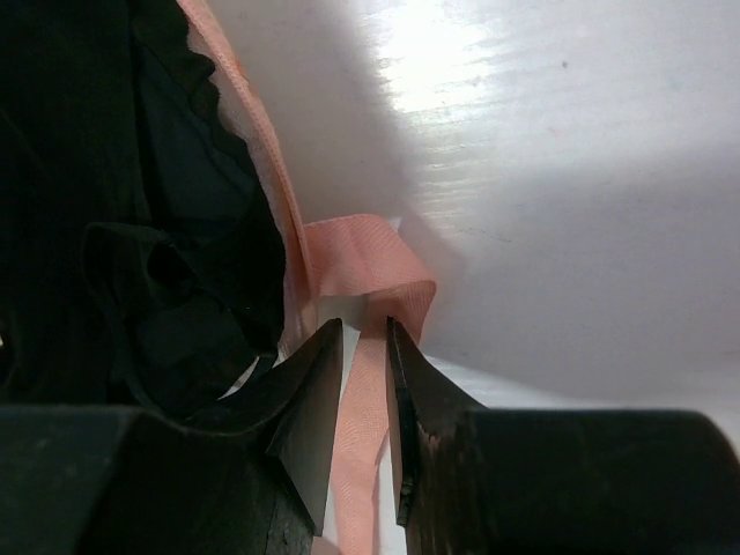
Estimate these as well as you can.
Question: What's the additional depth of the point at (192, 393) compared with the point at (96, 49)? Report lengths in inches. A rough figure will do.
Answer: 1 inch

Question: What's the additional depth of the pink rim tape near (347, 260) compared with the point at (411, 416)? Report lengths in inches. A rough figure will do.
Answer: 2 inches

Question: Estimate the camera's range to the point at (702, 341). Report lengths in inches. A rough figure will do.
Answer: 5 inches

Question: Distance of the point at (696, 52) from the lens? Report lengths in inches. A rough figure will do.
Answer: 4 inches

Question: Check whether the distance from the camera to the point at (231, 176) is below 2 inches. Answer yes or no.
Answer: no

Question: Find the distance between the pink rim tape near (347, 260) and the point at (371, 84). Report lengths in inches. A rough figure will do.
Answer: 2 inches

Question: Find the distance between the point at (371, 84) and the camera. Report lengths in inches. A rough figure will do.
Answer: 5 inches

